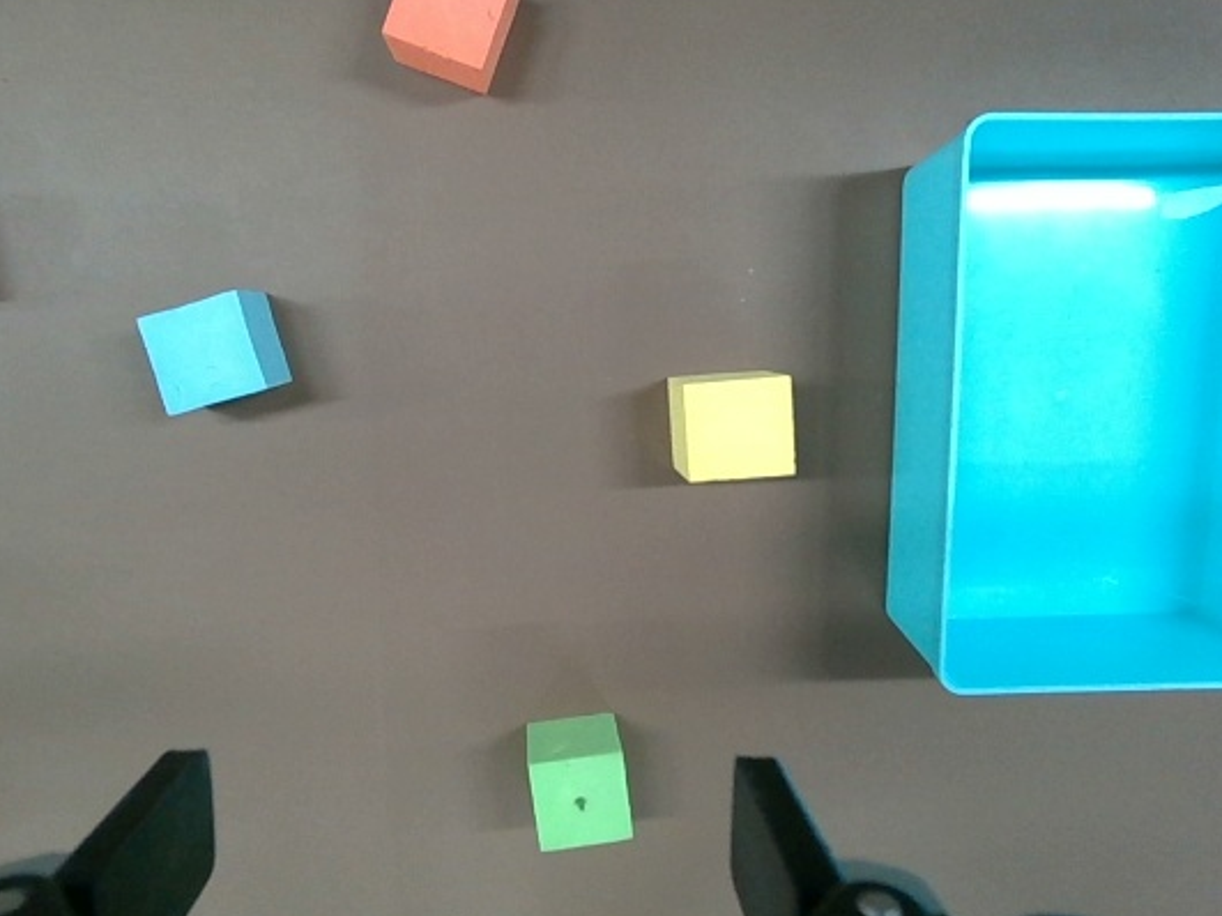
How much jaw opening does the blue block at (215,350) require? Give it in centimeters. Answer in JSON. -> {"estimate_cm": 7.5}
